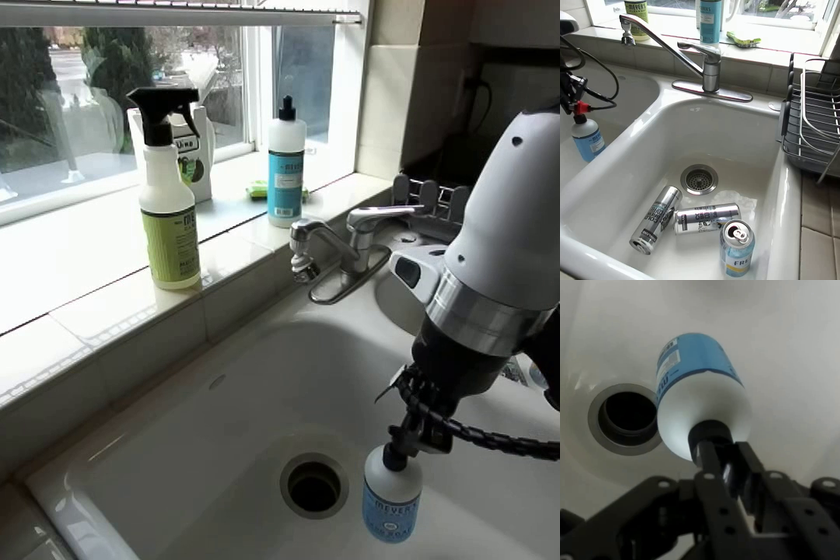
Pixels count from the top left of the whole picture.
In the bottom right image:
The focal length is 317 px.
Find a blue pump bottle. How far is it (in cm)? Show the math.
Location: (704, 388)
Opposite edges: (656, 409), (738, 376)
Span in the image = √((738 - 656)² + (409 - 376)²) = 88 px
Actual span ≈ 5.5 cm
Depth = focal length × actual span / span in the image = 317 × 5.5 / 88 = 19.8 cm
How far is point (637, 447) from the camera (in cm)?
47.1
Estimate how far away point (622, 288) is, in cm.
35.7
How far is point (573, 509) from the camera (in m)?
0.514
